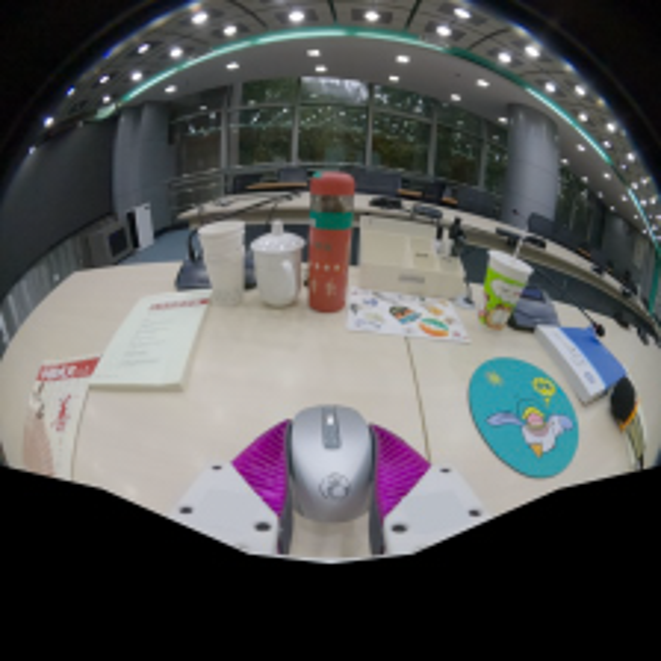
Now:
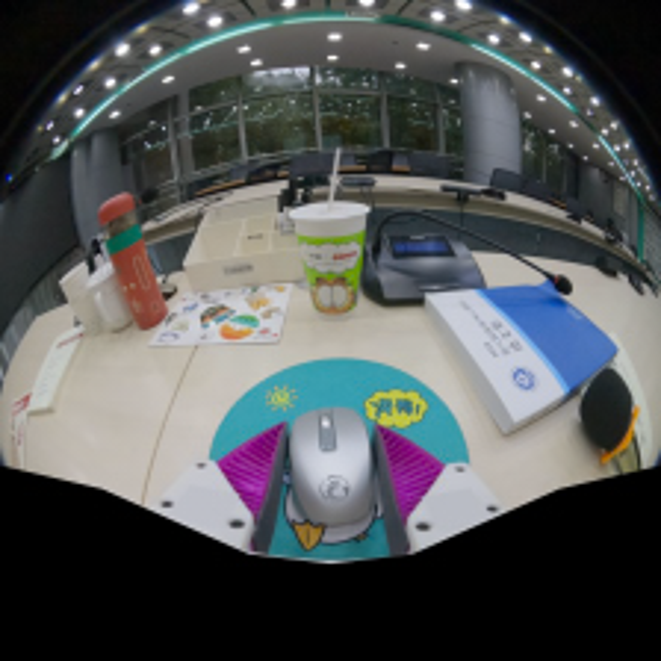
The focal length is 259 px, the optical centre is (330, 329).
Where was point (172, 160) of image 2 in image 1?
[221, 149]
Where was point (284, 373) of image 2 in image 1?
[487, 364]
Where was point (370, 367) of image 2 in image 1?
[526, 365]
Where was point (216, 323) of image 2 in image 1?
[411, 320]
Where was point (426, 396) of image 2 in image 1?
[553, 382]
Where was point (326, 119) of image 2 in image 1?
[373, 136]
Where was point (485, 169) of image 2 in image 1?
[522, 212]
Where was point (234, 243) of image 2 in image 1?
[402, 255]
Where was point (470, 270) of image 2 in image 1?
[553, 312]
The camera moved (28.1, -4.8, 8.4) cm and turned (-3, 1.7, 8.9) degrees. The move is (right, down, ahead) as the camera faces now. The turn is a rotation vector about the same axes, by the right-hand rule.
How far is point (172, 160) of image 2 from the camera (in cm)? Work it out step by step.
Match in image 1: (221, 149)
Lens distortion: too large to triangulate
Estimated depth ≈ 327.9 cm
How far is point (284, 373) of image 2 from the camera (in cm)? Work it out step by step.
Match in image 1: (487, 364)
Lens distortion: too large to triangulate
Estimated depth ≈ 26.3 cm
